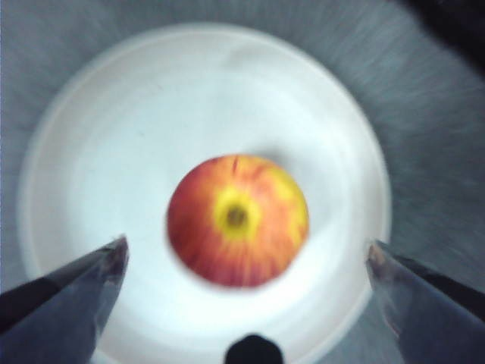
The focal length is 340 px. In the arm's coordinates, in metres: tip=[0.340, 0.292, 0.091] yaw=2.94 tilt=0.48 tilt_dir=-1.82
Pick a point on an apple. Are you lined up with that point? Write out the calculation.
Apple: pixel (236, 220)
Where the gripper would land: (247, 244)
Error right in the picture ~ -0.005 m
Error up in the picture ~ 0.009 m
Picture right, in the arm's axes = (cos(yaw), sin(yaw)) = (cos(2.94), sin(2.94)) = (-0.980, 0.200)
Picture up, in the arm's axes = (-sin(yaw), cos(yaw)) = (-0.200, -0.980)
Move = error right * picture right + error up * picture up = -0.005 * (-0.980, 0.200) + 0.009 * (-0.200, -0.980) = (0.003, -0.010) m
Target = tip + move = (0.340, 0.292) + (0.003, -0.010) = (0.343, 0.282) m
Length of the move = sqrt(0.003**2 + (-0.010)**2) = 0.010 m
Lined up (within 0.02 m)? 0.010 < 0.02, so yes
